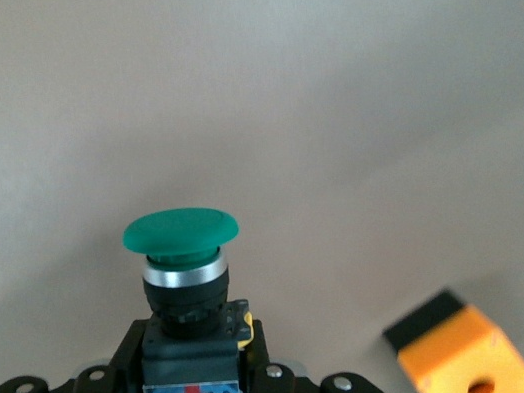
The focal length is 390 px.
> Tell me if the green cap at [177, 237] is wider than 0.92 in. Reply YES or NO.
YES
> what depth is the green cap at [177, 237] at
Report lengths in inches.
approx. 4.9 in
